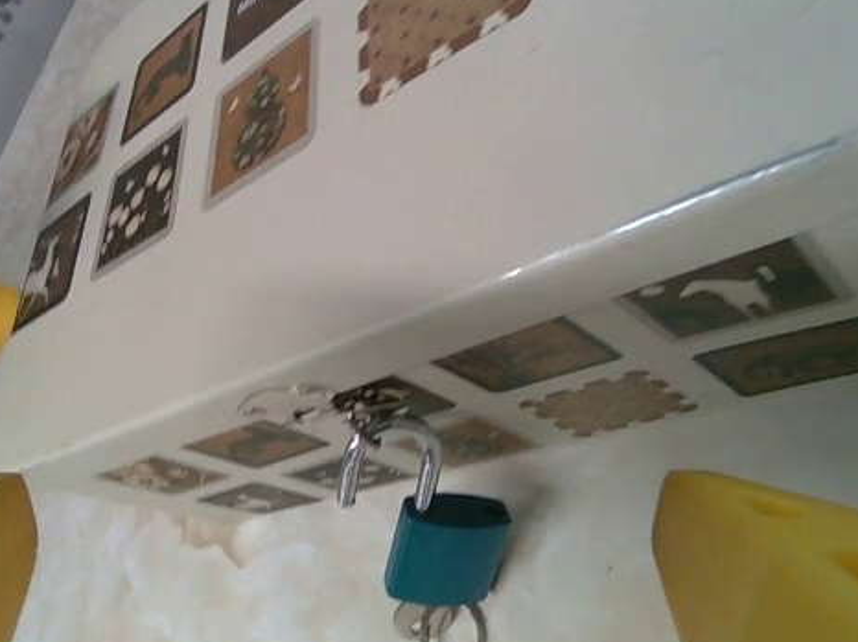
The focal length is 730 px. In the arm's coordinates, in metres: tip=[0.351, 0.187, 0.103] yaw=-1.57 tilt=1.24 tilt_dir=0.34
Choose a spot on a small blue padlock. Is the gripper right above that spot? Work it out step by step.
Small blue padlock: pixel (448, 545)
Going straight down, the gripper lands at: (658, 602)
Offset right in the picture ≈ -0.032 m
Offset up in the picture ≈ 0.012 m
Picture right, in the arm's axes = (cos(yaw), sin(yaw)) = (cos(-1.57), sin(-1.57)) = (0.001, -1.000)
Picture up, in the arm's axes = (-sin(yaw), cos(yaw)) = (1.000, 0.001)
Move = offset right × picture right + offset up × picture up = -0.032 × (0.001, -1.000) + 0.012 × (1.000, 0.001) = (0.012, 0.032) m
Goal = tip + move = (0.351, 0.187) + (0.012, 0.032) = (0.363, 0.219) m
Length of the move = √(0.012² + 0.032²) = 0.034 m
Lined up (within 0.02 m)? 0.034 ≥ 0.02, so no
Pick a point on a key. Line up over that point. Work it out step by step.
Key: pixel (433, 635)
Going straight down, the gripper lands at: (658, 602)
Offset right in the picture ≈ -0.057 m
Offset up in the picture ≈ 0.000 m
Picture right, in the arm's axes = (cos(yaw), sin(yaw)) = (cos(-1.57), sin(-1.57)) = (0.001, -1.000)
Picture up, in the arm's axes = (-sin(yaw), cos(yaw)) = (1.000, 0.001)
Move = offset right × picture right + offset up × picture up = -0.057 × (0.001, -1.000) + 0.000 × (1.000, 0.001) = (0.000, 0.057) m
Goal = tip + move = (0.351, 0.187) + (0.000, 0.057) = (0.351, 0.244) m
Length of the move = √(0.000² + 0.057²) = 0.057 m
Lined up to begin with (within 0.02 m)? 0.057 ≥ 0.02, so no
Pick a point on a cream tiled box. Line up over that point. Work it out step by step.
Cream tiled box: pixel (488, 137)
Going straight down, the gripper lands at: (658, 602)
Offset right in the picture ≈ 0.027 m, ignoring height (the point only appears left of the landing spot because of the viewpoint)
Offset up in the picture ≈ 0.053 m
Picture right, in the arm's axes = (cos(yaw), sin(yaw)) = (cos(-1.57), sin(-1.57)) = (0.001, -1.000)
Picture up, in the arm's axes = (-sin(yaw), cos(yaw)) = (1.000, 0.001)
Move = offset right × picture right + offset up × picture up = 0.027 × (0.001, -1.000) + 0.053 × (1.000, 0.001) = (0.053, -0.027) m
Goal = tip + move = (0.351, 0.187) + (0.053, -0.027) = (0.404, 0.160) m
Length of the move = √(0.053² + (-0.027)²) = 0.059 m
Lined up to begin with (within 0.02 m)? 0.059 ≥ 0.02, so no
